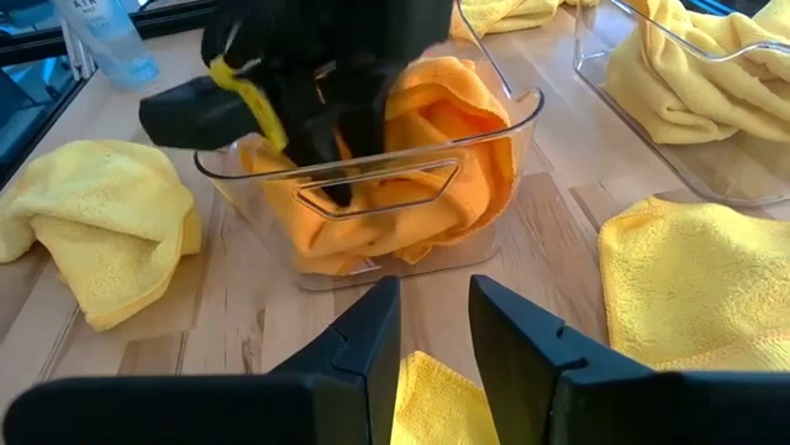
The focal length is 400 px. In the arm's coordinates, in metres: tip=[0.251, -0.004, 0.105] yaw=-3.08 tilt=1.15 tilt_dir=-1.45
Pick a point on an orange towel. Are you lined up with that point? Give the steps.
Orange towel: pixel (442, 105)
Where the gripper would land if it went straight down: (451, 426)
Gap right in the picture ≈ 0.012 m (as if seen from straight overhead; perspective puts the point's pixel left of the landing spot)
Gap up in the picture ≈ 0.142 m
Picture right, in the arm's axes = (cos(yaw), sin(yaw)) = (cos(-3.08), sin(-3.08)) = (-0.998, -0.062)
Picture up, in the arm's axes = (-sin(yaw), cos(yaw)) = (0.062, -0.998)
Move = gap right × picture right + gap up × picture up = 0.012 × (-0.998, -0.062) + 0.142 × (0.062, -0.998) = (-0.003, -0.142) m
New position = tip + move = (0.251, -0.004) + (-0.003, -0.142) = (0.248, -0.146) m
Length of the move = √((-0.003)² + (-0.142)²) = 0.142 m
Lined up (within 0.02 m)? 0.142 ≥ 0.02, so no
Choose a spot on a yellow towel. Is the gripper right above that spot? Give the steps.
Yellow towel: pixel (695, 100)
Where the gripper would land if it went straight down: (451, 426)
Gap right in the picture ≈ 0.192 m
Gap up in the picture ≈ 0.196 m
Picture right, in the arm's axes = (cos(yaw), sin(yaw)) = (cos(-3.08), sin(-3.08)) = (-0.998, -0.062)
Picture up, in the arm's axes = (-sin(yaw), cos(yaw)) = (0.062, -0.998)
Move = gap right × picture right + gap up × picture up = 0.192 × (-0.998, -0.062) + 0.196 × (0.062, -0.998) = (-0.179, -0.208) m
New position = tip + move = (0.251, -0.004) + (-0.179, -0.208) = (0.072, -0.212) m
Length of the move = √((-0.179)² + (-0.208)²) = 0.274 m
Lined up (within 0.02 m)? 0.274 ≥ 0.02, so no
